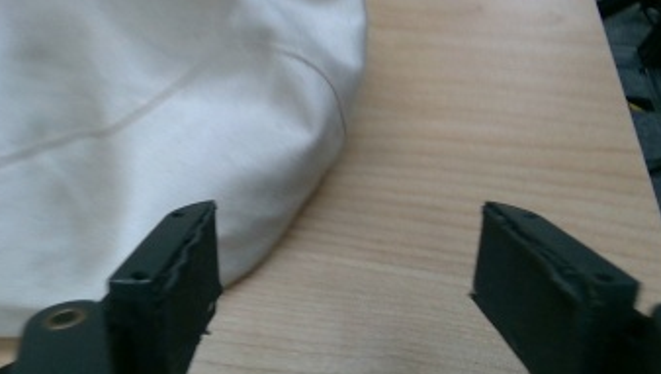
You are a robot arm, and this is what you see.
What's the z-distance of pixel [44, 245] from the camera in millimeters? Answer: roughly 152 mm
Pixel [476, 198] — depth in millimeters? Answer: roughly 165 mm
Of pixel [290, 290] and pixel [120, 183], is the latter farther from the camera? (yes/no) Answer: yes
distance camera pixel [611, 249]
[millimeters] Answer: roughly 154 mm
